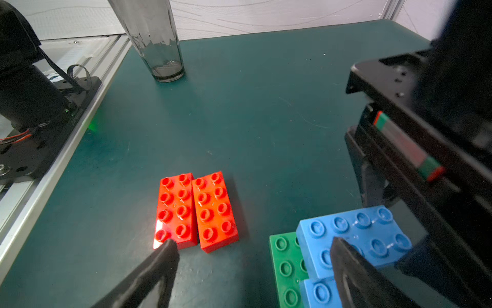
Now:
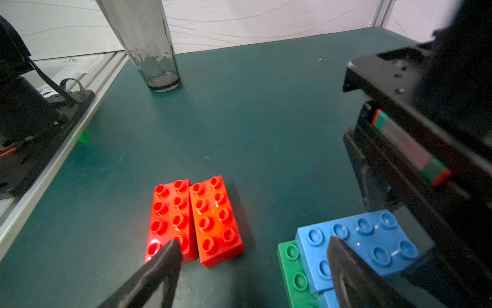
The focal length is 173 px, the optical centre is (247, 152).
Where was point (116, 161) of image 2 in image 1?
[124, 151]
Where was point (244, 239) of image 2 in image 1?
[239, 230]
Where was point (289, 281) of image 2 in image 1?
[276, 268]
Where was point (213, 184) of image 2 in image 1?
[213, 179]
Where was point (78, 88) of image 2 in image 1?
[84, 75]
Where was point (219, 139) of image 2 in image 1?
[221, 134]
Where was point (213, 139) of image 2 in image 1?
[215, 133]
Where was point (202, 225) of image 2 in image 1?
[203, 216]
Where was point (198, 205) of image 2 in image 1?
[200, 198]
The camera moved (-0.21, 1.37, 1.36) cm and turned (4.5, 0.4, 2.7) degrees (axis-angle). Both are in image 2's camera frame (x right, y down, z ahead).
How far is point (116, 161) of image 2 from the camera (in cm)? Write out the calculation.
In image 1: (124, 151)
Lens distortion: small
Without the rotation = (124, 151) rotated by (-4.5, -0.4, -2.7) degrees = (122, 171)
Disparity in y = 171 − 161 = 10 px
Pixels from centre = 171 − 152 = 19 px
Depth = (focal length × move down − pixels from centre × move ahead) / disparity = (173 × 1.37 − 19 × 1.36) / 10 = (237.01 − 25.84) / 10 = 211.17 / 10 = 21.1 cm
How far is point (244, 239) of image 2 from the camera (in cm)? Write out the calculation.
In image 1: (239, 230)
Lens distortion: small, but non-square pixels can throw off triangulation
Estimated depth ≈ 15.4 cm
